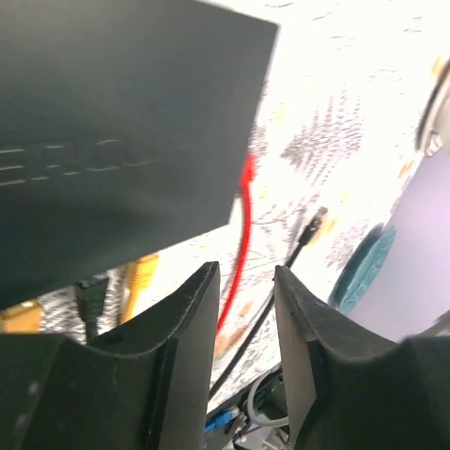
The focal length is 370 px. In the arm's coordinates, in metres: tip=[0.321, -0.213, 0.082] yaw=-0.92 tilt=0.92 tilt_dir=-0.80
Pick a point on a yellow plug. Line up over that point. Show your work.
Yellow plug: pixel (22, 318)
Spot straight below the gripper: (179, 231)
Error right in the picture: about -0.067 m
Error up in the picture: about 0.002 m
Picture right, in the arm's axes = (cos(yaw), sin(yaw)) = (cos(-0.92), sin(-0.92)) = (0.606, -0.796)
Picture up, in the arm's axes = (-sin(yaw), cos(yaw)) = (0.796, 0.606)
Move = error right * picture right + error up * picture up = -0.067 * (0.606, -0.796) + 0.002 * (0.796, 0.606) = (-0.039, 0.055) m
New position = tip + move = (0.321, -0.213) + (-0.039, 0.055) = (0.282, -0.158) m
Length of the move = sqrt((-0.039)^2 + 0.055^2) = 0.067 m
Lined up already (within 0.02 m)? 0.067 >= 0.02, so no
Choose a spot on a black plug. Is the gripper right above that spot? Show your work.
Black plug: pixel (90, 290)
Spot straight below the gripper: (179, 231)
Error right in the picture: about -0.042 m
Error up in the picture: about -0.008 m
Picture right, in the arm's axes = (cos(yaw), sin(yaw)) = (cos(-0.92), sin(-0.92)) = (0.606, -0.796)
Picture up, in the arm's axes = (-sin(yaw), cos(yaw)) = (0.796, 0.606)
Move = error right * picture right + error up * picture up = -0.042 * (0.606, -0.796) + (-0.008) * (0.796, 0.606) = (-0.032, 0.029) m
New position = tip + move = (0.321, -0.213) + (-0.032, 0.029) = (0.289, -0.184) m
Length of the move = sqrt((-0.032)^2 + 0.029^2) = 0.043 m
Lined up (within 0.02 m)? 0.043 >= 0.02, so no
